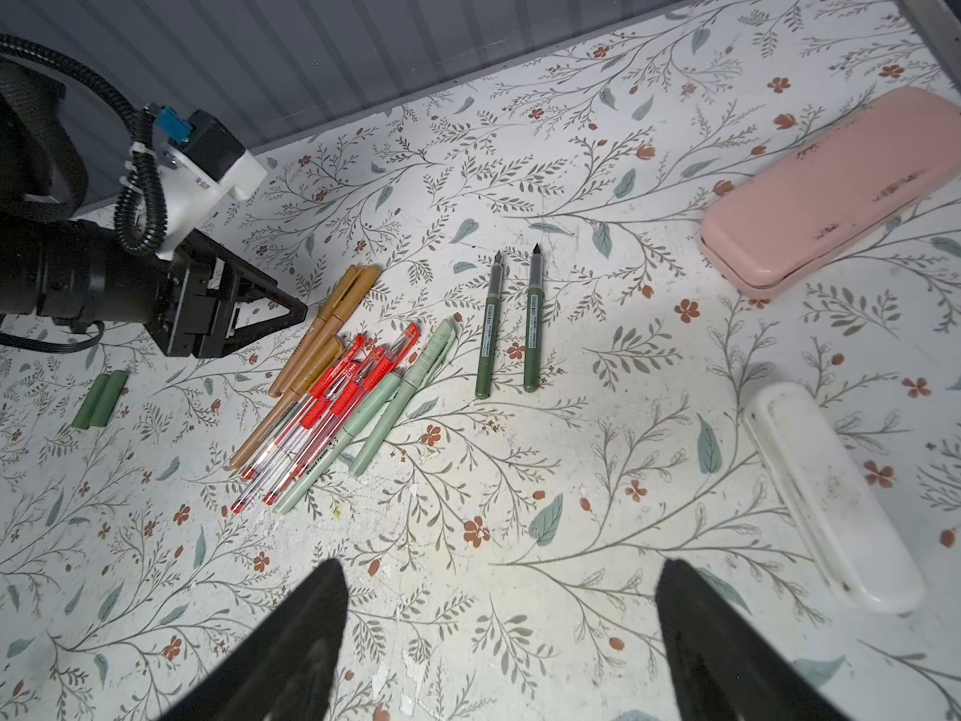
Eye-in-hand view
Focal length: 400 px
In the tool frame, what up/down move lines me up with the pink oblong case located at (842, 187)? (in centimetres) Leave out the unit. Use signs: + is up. 6.2
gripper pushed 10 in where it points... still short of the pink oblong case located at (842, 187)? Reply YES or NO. NO
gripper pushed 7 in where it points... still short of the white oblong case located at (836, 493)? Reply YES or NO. NO
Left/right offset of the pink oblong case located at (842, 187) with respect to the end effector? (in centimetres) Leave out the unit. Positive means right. 21.2
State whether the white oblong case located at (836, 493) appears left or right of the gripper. right
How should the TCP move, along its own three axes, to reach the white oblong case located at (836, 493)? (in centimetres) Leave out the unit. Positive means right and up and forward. [15.8, -5.5, 8.5]
